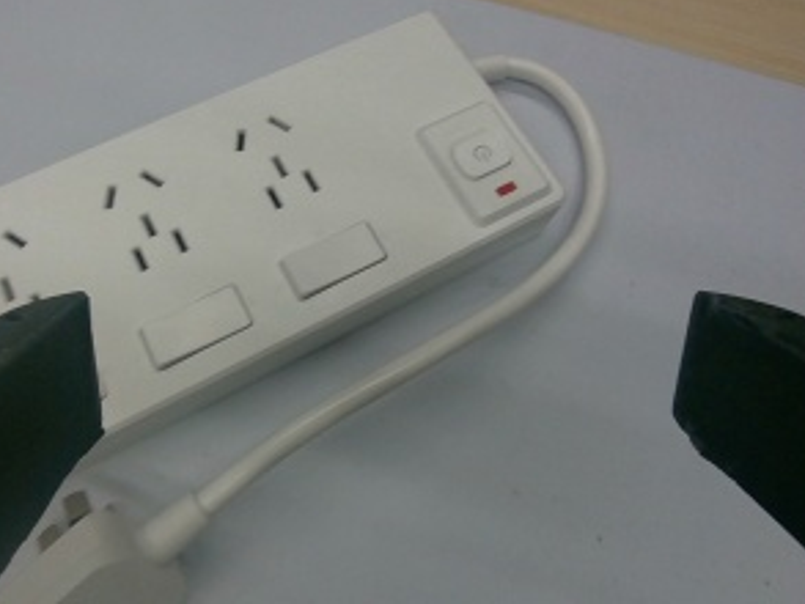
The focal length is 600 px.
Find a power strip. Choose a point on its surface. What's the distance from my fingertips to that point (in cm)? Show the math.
Where the fingertips would meet: pixel (375, 308), depth ≈ 11.2 cm
Power strip: pixel (270, 212), depth ≈ 18.2 cm
Ahead = object depth − fingertip depth = 18.2 − 11.2 = 7.0 cm
Right of the fingertips ≈ -2.6 cm
Down from the fingertips ≈ -2.5 cm
Total distance = √(ahead² + right² + down²) = √(7.0² + (-2.6)² + (-2.5)²) = 7.9 cm
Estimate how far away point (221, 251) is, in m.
0.177
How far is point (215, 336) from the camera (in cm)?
16.7
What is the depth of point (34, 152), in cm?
21.6
